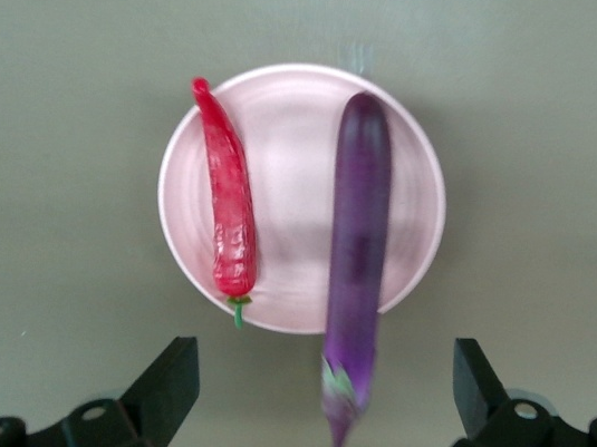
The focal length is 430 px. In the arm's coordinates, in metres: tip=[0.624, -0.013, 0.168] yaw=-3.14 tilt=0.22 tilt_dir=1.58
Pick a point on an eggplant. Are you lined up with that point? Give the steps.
Eggplant: at (357, 234)
Where the gripper would land: (338, 216)
Error right in the image ≈ 0.012 m
Error up in the image ≈ -0.011 m
Image right, in the arm's axes = (cos(yaw), sin(yaw)) = (cos(-3.14), sin(-3.14)) = (-1.000, -0.002)
Image up, in the arm's axes = (-sin(yaw), cos(yaw)) = (0.002, -1.000)
Move = error right · image right + error up · image up = 0.012 · (-1.000, -0.002) + (-0.011) · (0.002, -1.000) = (-0.012, 0.011) m
Target = tip + move = (0.624, -0.013) + (-0.012, 0.011) = (0.612, -0.002) m
Length of the move = √((-0.012)² + 0.011²) = 0.016 m
Lined up (within 0.02 m)? 0.016 < 0.02, so yes
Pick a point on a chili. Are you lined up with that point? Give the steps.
Chili: at (230, 209)
Where the gripper would land: (338, 216)
Error right in the image ≈ -0.079 m
Error up in the image ≈ 0.000 m
Image right, in the arm's axes = (cos(yaw), sin(yaw)) = (cos(-3.14), sin(-3.14)) = (-1.000, -0.002)
Image up, in the arm's axes = (-sin(yaw), cos(yaw)) = (0.002, -1.000)
Move = error right · image right + error up · image up = -0.079 · (-1.000, -0.002) + 0.000 · (0.002, -1.000) = (0.079, 0.000) m
Target = tip + move = (0.624, -0.013) + (0.079, 0.000) = (0.703, -0.013) m
Length of the move = √(0.079² + 0.000²) = 0.079 m
Lined up (within 0.02 m)? 0.079 ≥ 0.02, so no
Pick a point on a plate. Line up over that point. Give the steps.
Plate: at (291, 152)
Where the gripper would land: (338, 216)
Error right in the image ≈ -0.035 m
Error up in the image ≈ 0.035 m
Image right, in the arm's axes = (cos(yaw), sin(yaw)) = (cos(-3.14), sin(-3.14)) = (-1.000, -0.002)
Image up, in the arm's axes = (-sin(yaw), cos(yaw)) = (0.002, -1.000)
Move = error right · image right + error up · image up = -0.035 · (-1.000, -0.002) + 0.035 · (0.002, -1.000) = (0.035, -0.035) m
Target = tip + move = (0.624, -0.013) + (0.035, -0.035) = (0.659, -0.048) m
Length of the move = √(0.035² + (-0.035)²) = 0.049 m
Lined up already (within 0.02 m)? 0.049 ≥ 0.02, so no
